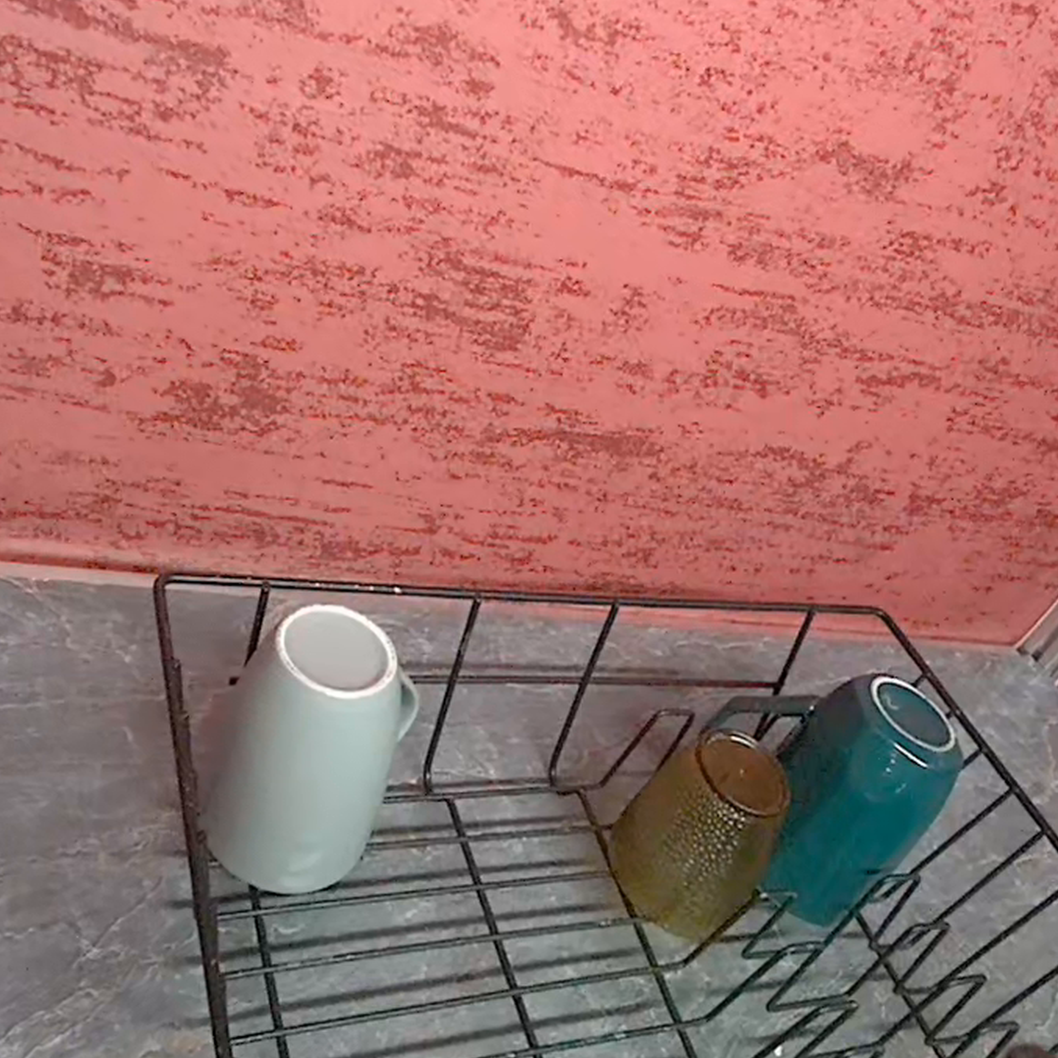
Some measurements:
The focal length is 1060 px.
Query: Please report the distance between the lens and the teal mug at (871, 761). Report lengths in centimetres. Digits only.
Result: 51.8
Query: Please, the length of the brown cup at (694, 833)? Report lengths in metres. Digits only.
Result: 0.099
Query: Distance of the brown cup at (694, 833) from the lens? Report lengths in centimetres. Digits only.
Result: 50.2
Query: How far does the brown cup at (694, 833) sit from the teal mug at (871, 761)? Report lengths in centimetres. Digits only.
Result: 9.6
